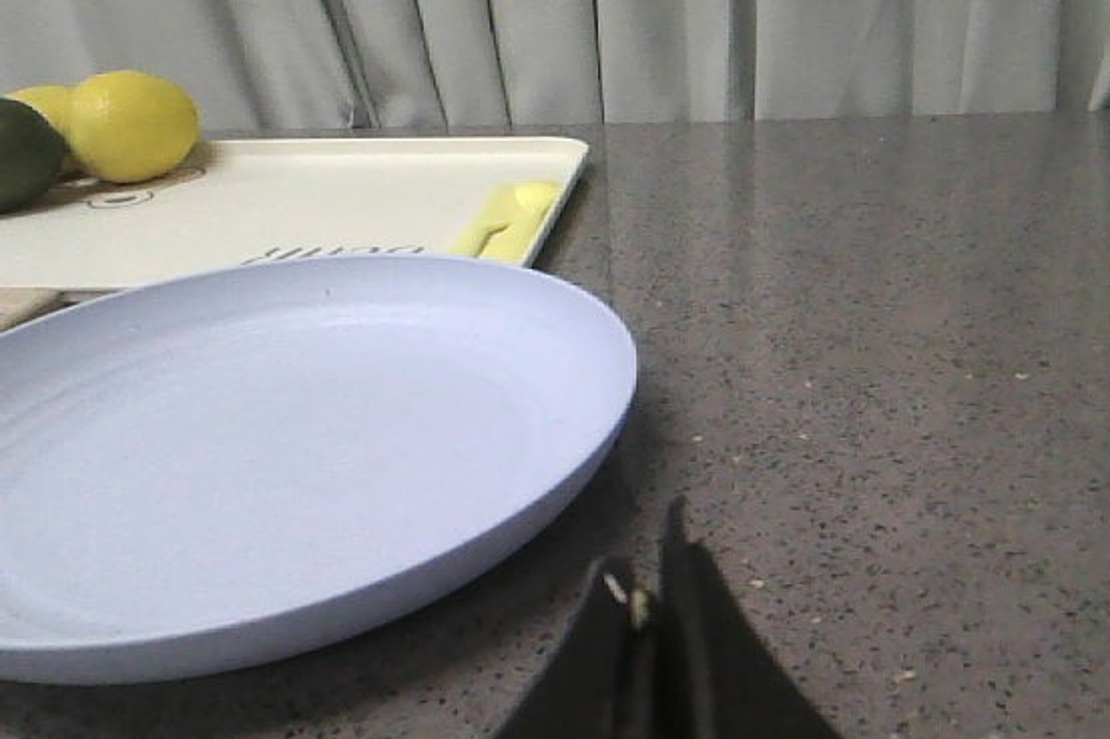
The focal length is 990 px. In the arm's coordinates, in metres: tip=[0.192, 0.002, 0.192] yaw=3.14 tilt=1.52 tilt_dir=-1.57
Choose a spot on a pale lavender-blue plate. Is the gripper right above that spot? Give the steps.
Pale lavender-blue plate: at (263, 454)
Going straight down, the gripper lands: below the image
Gap right in the image ≈ -0.126 m
Gap up in the image ≈ 0.180 m
Image right, in the arm's axes = (cos(yaw), sin(yaw)) = (cos(3.14), sin(3.14)) = (-1.000, 0.002)
Image up, in the arm's axes = (-sin(yaw), cos(yaw)) = (-0.002, -1.000)
Move = gap right · image right + gap up · image up = -0.126 · (-1.000, 0.002) + 0.180 · (-0.002, -1.000) = (0.126, -0.180) m
Target = tip + move = (0.192, 0.002) + (0.126, -0.180) = (0.318, -0.178) m
Length of the move = √(0.126² + (-0.180)²) = 0.220 m
Lined up (within 0.02 m)? 0.220 ≥ 0.02, so no
